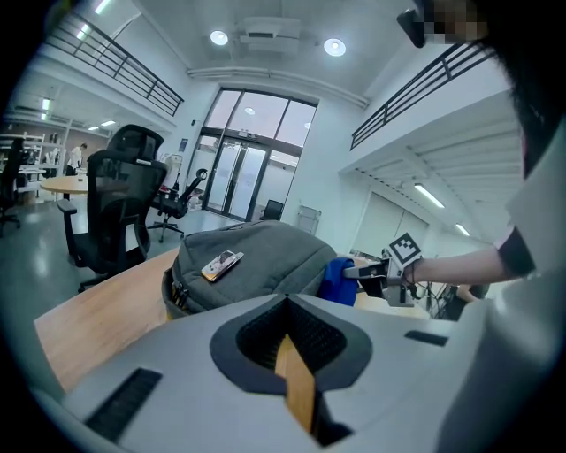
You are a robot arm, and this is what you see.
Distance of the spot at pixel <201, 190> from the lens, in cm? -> I'd estimate 403.3 centimetres.
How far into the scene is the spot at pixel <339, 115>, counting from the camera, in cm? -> The depth is 331.8 centimetres.
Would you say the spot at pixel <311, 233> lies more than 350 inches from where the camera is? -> no
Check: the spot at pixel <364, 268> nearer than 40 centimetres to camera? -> yes
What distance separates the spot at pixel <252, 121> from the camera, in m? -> Close to 3.663 metres.
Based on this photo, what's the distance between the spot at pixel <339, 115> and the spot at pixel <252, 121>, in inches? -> About 109.7 inches.
